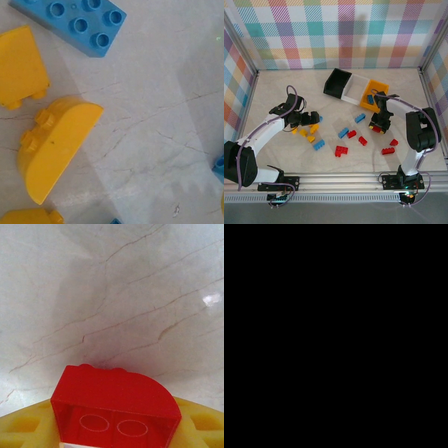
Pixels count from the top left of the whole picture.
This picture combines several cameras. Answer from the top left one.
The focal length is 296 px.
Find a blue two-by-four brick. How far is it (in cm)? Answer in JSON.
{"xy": [68, 13], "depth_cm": 16.9}
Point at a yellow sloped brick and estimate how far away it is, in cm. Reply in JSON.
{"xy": [13, 64], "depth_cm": 16.5}
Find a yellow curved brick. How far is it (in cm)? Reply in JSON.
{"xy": [54, 144], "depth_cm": 15.9}
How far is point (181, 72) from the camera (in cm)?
22.1
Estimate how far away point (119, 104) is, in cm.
20.6
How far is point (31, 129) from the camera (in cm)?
18.6
